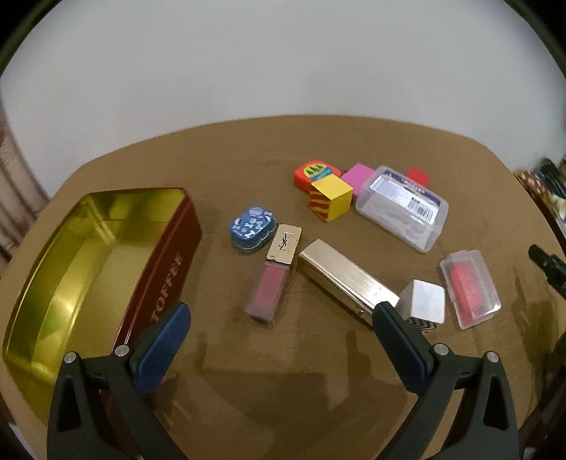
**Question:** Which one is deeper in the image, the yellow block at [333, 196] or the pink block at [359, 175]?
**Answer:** pink block

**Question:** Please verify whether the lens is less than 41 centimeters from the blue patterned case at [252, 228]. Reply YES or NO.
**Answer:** YES

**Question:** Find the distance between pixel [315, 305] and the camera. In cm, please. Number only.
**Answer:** 16.0

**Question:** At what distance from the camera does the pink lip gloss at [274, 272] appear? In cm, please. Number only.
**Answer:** 16.9

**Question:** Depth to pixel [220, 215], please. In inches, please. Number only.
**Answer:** 8.8

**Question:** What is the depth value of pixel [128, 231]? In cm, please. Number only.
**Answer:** 21.8

